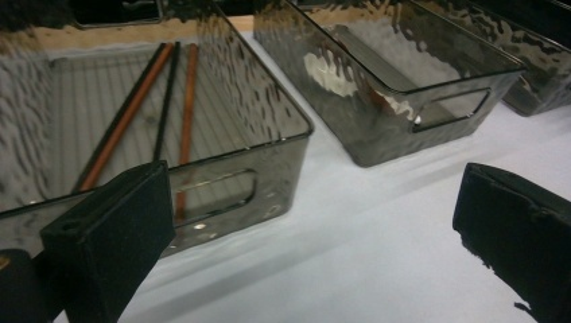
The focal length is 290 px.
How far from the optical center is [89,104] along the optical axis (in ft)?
0.852

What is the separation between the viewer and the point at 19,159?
0.170 metres

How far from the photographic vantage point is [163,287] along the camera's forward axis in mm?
166

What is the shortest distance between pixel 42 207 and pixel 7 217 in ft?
0.034

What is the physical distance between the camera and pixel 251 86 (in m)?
0.225

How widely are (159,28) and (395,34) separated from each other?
0.920 feet

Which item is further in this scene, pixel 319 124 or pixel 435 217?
pixel 319 124

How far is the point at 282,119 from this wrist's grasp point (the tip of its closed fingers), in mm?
86

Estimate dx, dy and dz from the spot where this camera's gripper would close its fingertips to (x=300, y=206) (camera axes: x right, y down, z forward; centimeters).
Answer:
(0.2, 2.5, 10.2)

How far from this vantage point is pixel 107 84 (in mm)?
282

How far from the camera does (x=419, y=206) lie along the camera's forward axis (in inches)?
8.99

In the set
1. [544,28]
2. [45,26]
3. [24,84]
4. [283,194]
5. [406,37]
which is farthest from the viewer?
[544,28]

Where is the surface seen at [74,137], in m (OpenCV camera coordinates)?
(-0.168, -0.019, 0.232)

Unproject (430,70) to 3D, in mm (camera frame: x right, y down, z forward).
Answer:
(165, -105, 332)

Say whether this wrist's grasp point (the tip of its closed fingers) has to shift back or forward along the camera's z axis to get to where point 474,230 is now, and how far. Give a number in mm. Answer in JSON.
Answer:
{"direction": "back", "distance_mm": 34}

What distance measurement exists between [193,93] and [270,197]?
0.507 ft

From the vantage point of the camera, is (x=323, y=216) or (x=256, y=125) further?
(x=256, y=125)

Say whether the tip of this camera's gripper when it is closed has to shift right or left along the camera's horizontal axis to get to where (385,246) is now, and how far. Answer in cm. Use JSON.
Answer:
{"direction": "right", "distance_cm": 5.9}

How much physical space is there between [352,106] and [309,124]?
88 millimetres

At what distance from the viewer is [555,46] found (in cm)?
29.4

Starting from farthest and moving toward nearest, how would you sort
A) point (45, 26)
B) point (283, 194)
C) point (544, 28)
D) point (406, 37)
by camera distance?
1. point (544, 28)
2. point (406, 37)
3. point (45, 26)
4. point (283, 194)

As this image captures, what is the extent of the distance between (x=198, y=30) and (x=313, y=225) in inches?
10.17

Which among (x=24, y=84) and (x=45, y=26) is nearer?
(x=24, y=84)

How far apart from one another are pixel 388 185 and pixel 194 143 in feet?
0.537

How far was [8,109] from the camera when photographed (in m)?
0.174

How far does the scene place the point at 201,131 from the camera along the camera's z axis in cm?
25.3

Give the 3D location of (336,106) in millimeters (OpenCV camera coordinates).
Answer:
(44, -48, 256)
